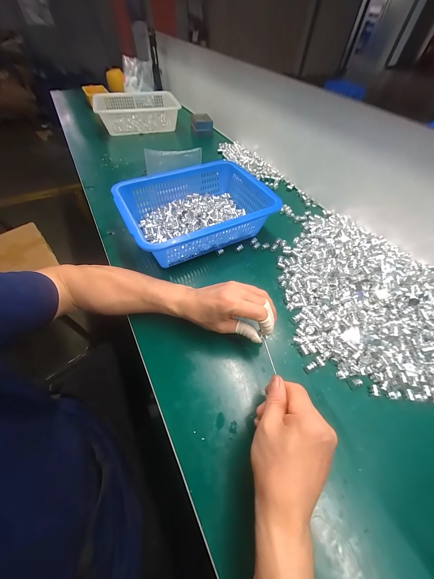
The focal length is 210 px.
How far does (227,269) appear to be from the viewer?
45.5cm

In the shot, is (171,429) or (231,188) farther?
(231,188)

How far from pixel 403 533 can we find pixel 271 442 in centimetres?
19.3

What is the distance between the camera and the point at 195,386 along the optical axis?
0.312 meters

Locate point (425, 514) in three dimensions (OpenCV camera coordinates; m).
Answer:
(0.236, 0.254, 0.239)

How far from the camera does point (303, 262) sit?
0.452 m

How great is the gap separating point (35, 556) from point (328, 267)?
0.527 metres

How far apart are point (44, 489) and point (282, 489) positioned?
253 mm

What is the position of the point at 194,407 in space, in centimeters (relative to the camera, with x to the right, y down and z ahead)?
(-3.1, 16.6, 29.7)

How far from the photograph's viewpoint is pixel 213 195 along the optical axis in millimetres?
543

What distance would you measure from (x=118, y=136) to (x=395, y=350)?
3.475 ft

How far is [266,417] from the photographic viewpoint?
0.750 ft

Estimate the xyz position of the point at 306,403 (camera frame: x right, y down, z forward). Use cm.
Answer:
(9.5, 12.1, 22.5)

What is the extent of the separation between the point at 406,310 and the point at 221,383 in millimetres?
319

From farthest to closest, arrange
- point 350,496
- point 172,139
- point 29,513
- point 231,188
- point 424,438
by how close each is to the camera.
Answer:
point 172,139
point 231,188
point 424,438
point 350,496
point 29,513

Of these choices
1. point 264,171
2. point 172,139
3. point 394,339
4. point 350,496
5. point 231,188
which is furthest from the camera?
point 172,139

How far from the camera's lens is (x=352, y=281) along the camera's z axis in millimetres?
383

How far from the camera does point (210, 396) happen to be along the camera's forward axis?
30.6cm

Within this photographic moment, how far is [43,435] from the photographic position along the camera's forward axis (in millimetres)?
265

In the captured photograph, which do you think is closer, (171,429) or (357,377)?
(171,429)

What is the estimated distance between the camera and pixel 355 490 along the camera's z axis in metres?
0.253

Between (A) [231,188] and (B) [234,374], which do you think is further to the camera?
(A) [231,188]

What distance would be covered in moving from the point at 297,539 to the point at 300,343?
0.224 m
